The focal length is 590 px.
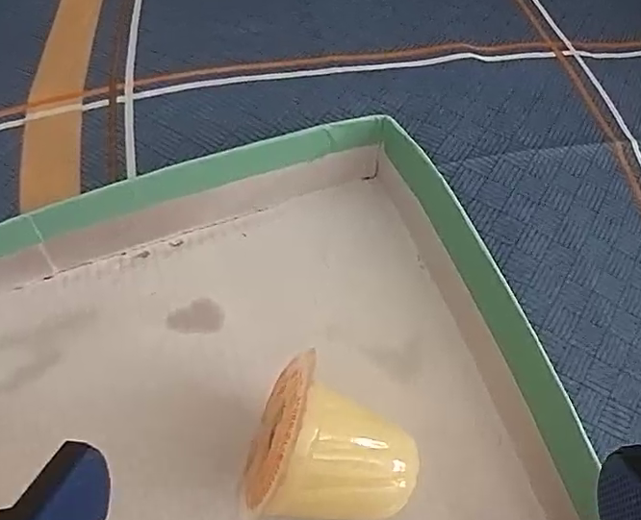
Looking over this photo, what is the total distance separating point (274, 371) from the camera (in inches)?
6.86

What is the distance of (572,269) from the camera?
0.630 ft

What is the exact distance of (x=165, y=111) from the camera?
0.220 meters

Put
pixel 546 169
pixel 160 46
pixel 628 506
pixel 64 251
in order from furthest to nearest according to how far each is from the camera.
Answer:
pixel 160 46 → pixel 546 169 → pixel 64 251 → pixel 628 506

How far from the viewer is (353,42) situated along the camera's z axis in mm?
244

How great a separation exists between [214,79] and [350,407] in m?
0.151

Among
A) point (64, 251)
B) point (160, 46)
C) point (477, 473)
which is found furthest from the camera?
point (160, 46)

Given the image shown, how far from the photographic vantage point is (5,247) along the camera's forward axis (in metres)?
0.173

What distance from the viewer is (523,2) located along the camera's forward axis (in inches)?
10.59

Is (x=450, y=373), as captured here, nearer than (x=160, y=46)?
Yes

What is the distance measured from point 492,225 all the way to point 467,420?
7.0 cm

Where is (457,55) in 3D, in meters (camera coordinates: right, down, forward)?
(0.059, -0.090, 0.243)

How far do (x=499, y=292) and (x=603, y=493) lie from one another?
7.3 centimetres

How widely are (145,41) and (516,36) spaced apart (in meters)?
0.170

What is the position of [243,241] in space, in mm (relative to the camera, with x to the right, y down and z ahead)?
(-26, -6, 197)

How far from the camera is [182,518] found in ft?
0.498

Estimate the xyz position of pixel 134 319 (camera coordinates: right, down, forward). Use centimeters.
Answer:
(-6.0, 1.9, 18.2)

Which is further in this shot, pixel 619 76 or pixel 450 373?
pixel 619 76

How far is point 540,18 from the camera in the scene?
26.2 centimetres

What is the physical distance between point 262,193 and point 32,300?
0.087m

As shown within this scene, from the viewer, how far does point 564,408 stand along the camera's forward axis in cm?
14.0

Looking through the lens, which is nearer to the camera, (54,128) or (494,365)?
(494,365)

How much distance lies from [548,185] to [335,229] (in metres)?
0.082
